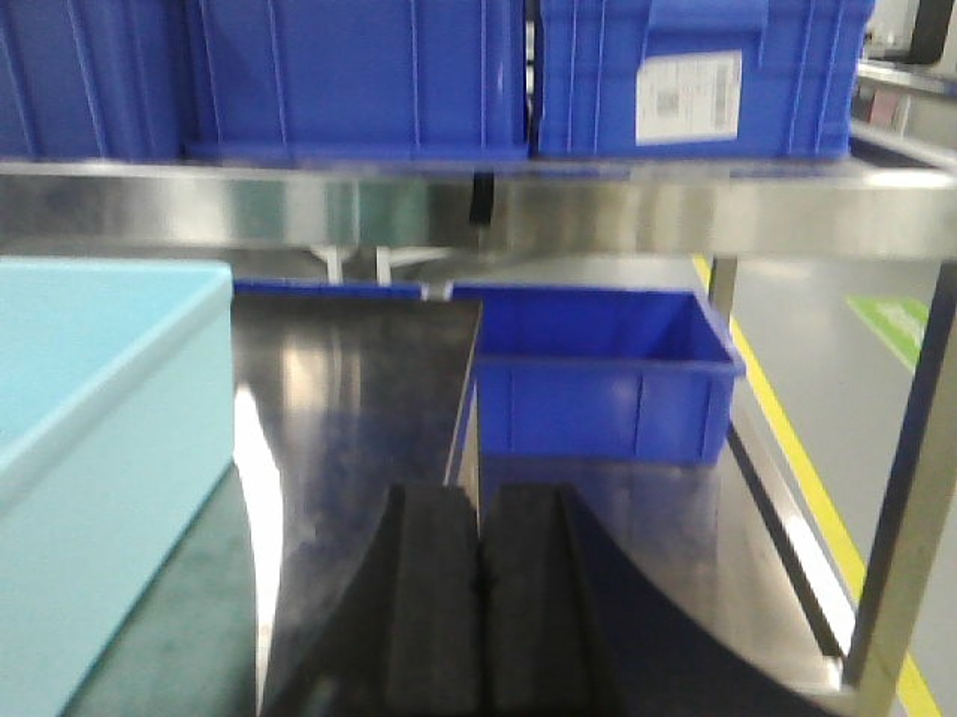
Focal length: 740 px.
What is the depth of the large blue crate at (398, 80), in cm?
71.3
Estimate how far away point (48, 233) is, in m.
0.60
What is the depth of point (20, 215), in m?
0.60
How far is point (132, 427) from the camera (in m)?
0.28
